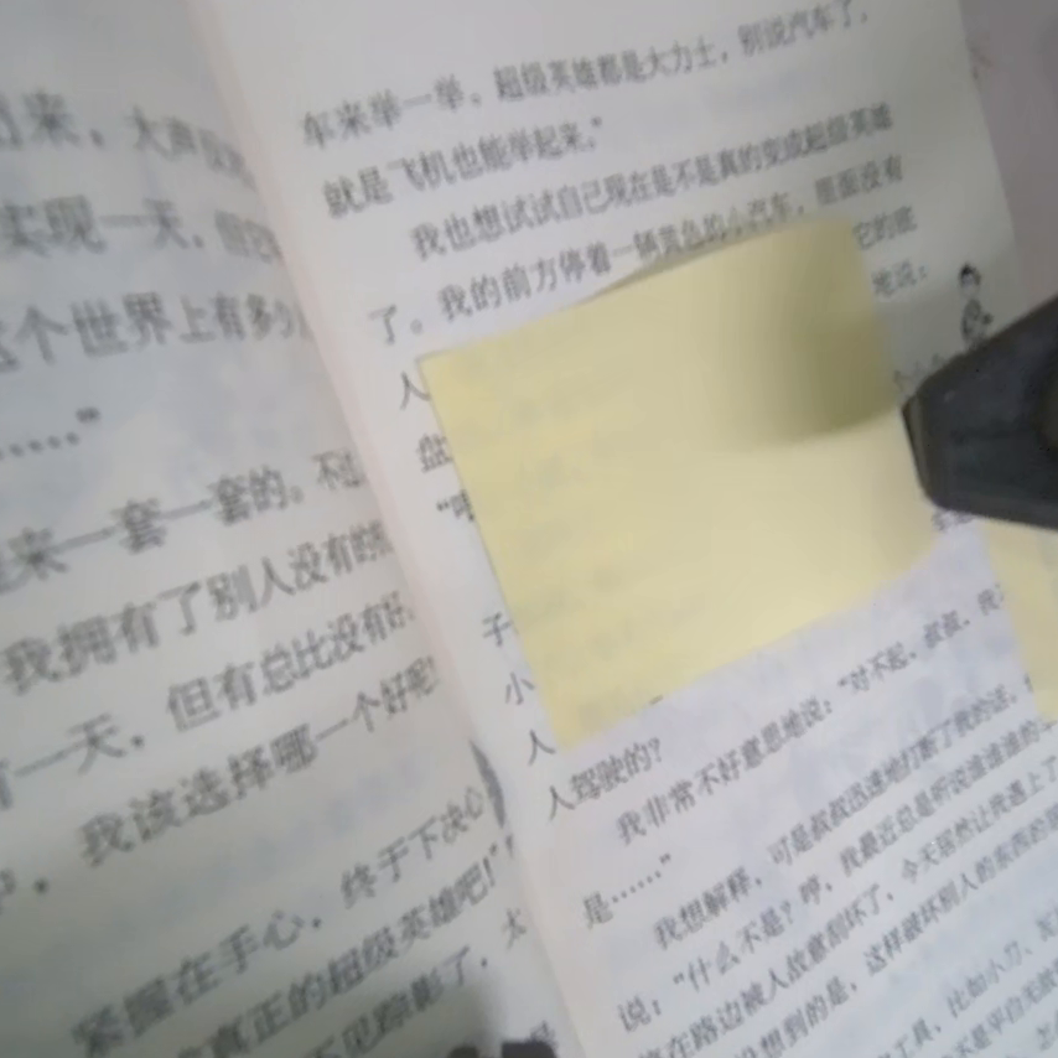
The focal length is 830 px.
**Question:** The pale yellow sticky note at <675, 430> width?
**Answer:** 52 mm

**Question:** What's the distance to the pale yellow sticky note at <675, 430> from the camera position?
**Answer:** 114 mm

